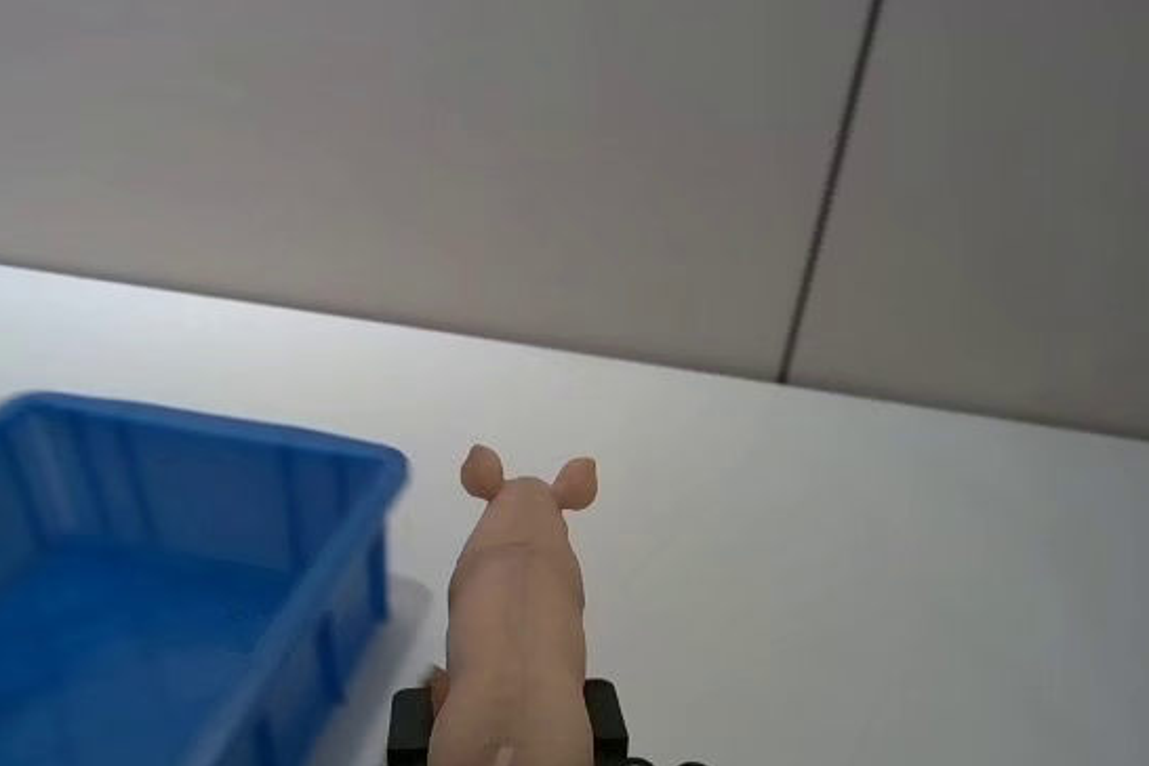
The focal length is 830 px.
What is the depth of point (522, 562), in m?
0.173
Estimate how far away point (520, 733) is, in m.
0.151
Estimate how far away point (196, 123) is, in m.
0.556
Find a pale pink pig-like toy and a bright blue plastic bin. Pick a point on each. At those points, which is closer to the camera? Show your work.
Pale pink pig-like toy: pixel (510, 752), depth ≈ 14.9 cm
Bright blue plastic bin: pixel (93, 626), depth ≈ 33.6 cm
Depths: 14.9 < 33.6
Answer: pale pink pig-like toy
